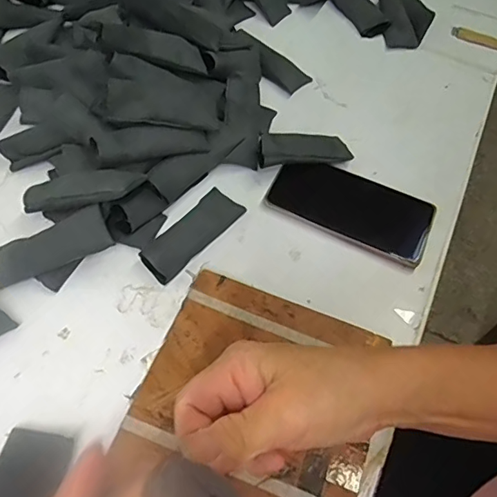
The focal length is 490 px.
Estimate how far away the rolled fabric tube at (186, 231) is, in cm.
45.0
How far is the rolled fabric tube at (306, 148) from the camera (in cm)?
50.4
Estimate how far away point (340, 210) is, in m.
0.485
